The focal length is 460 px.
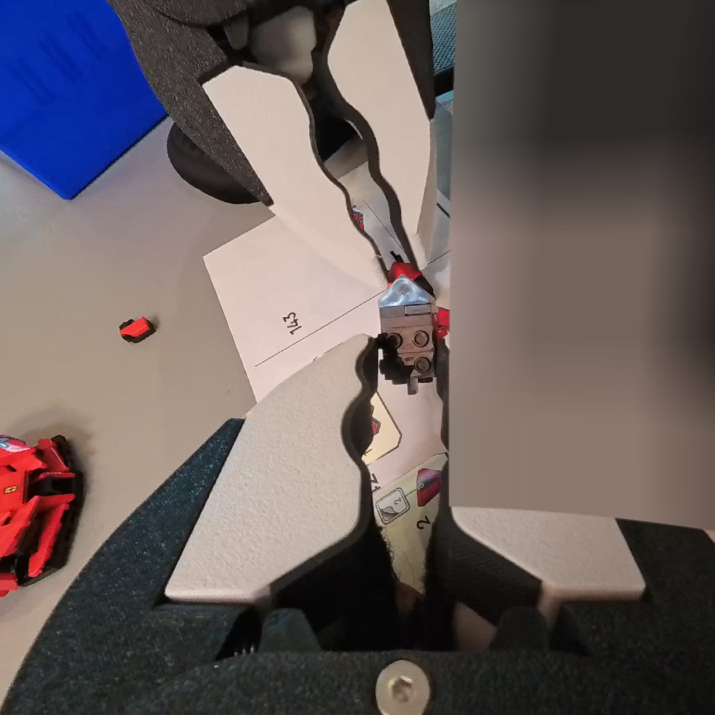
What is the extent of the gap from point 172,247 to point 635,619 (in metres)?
0.29

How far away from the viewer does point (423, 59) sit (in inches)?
6.20

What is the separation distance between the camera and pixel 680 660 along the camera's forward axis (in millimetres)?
50

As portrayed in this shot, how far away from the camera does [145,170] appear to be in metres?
0.35

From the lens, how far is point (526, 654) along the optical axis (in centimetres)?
5.0

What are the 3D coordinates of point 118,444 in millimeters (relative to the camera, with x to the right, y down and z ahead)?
(-106, 40, 222)

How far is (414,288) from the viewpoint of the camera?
0.449 ft

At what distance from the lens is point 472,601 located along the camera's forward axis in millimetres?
71

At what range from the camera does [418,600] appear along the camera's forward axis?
0.14m

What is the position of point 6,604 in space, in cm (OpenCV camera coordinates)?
(-13.8, 10.0, 19.8)

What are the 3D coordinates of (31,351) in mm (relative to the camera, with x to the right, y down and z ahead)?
(-180, -2, 281)

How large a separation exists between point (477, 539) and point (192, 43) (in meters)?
0.16

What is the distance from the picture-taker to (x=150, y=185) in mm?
334

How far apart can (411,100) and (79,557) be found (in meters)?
0.22

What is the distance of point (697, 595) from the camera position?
0.06 m
